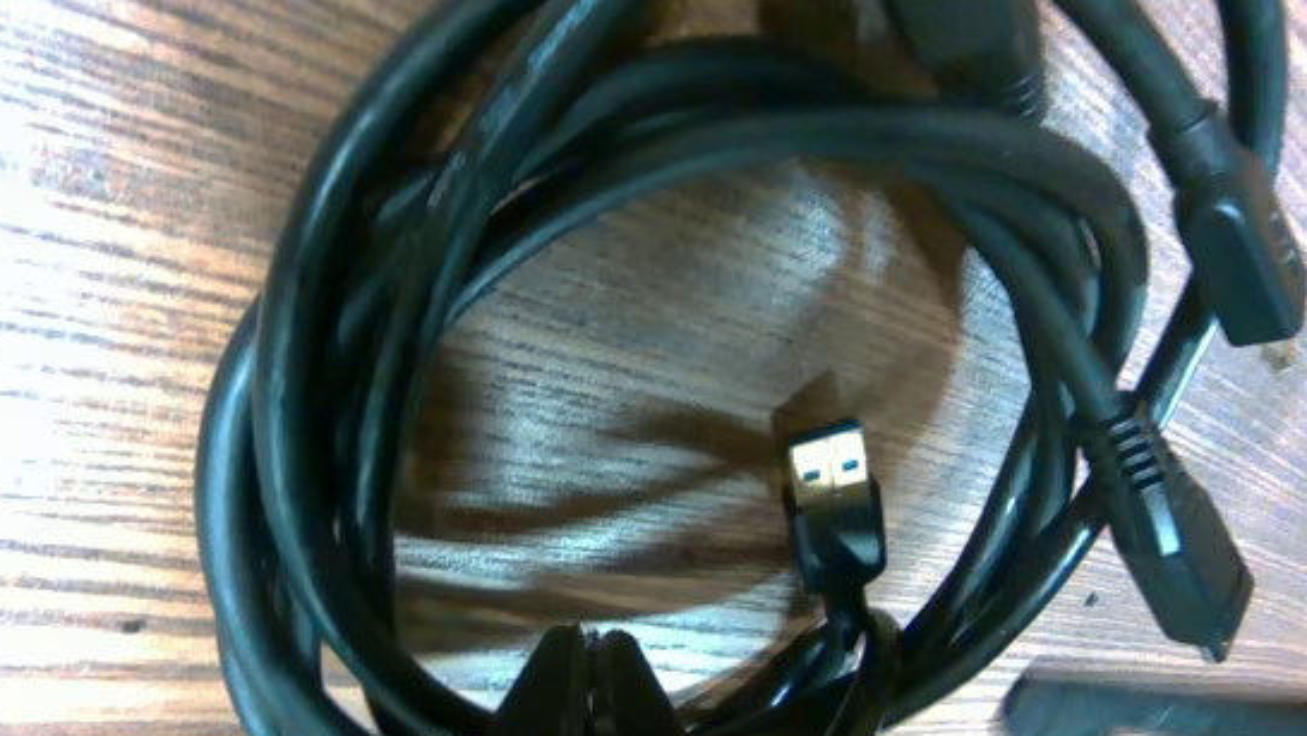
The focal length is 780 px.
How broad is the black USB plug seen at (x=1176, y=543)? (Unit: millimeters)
Approx. 15 millimeters.
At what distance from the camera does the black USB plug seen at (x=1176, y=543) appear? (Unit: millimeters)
Approx. 107 millimeters.
